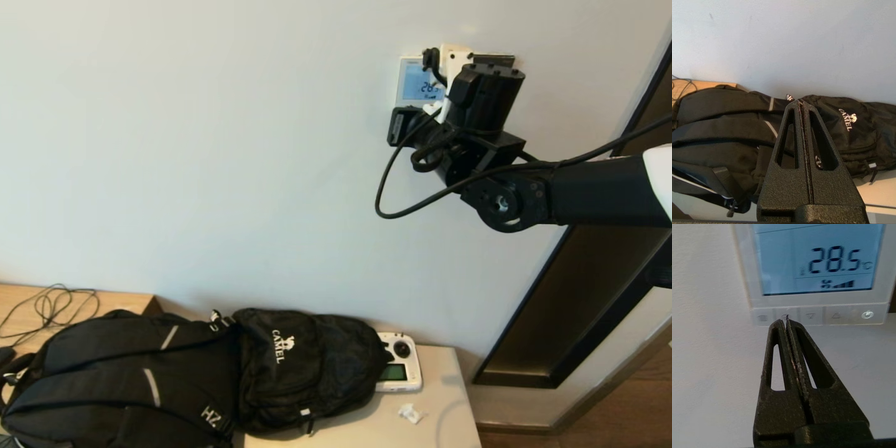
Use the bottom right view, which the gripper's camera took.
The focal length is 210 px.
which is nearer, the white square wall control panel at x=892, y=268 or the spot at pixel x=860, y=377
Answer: the white square wall control panel at x=892, y=268
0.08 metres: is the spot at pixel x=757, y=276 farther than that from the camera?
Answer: yes
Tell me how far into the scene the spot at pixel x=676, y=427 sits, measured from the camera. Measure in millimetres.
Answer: around 256 millimetres
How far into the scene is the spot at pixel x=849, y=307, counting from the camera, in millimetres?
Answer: around 135 millimetres
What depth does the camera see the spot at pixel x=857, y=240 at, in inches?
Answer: around 4.4 inches
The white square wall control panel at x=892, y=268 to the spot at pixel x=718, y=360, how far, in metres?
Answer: around 0.152 metres
